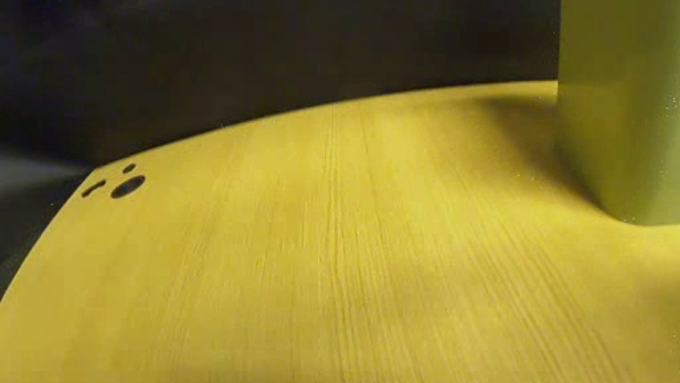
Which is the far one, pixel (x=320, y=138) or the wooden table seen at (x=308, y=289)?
Pixel (x=320, y=138) is the more distant one.
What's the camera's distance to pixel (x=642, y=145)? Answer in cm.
About 24 centimetres.
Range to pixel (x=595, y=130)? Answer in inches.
Roughly 12 inches from the viewpoint.
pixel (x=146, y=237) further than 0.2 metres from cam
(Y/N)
Y.
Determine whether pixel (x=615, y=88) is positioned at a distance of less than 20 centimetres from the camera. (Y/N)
N.
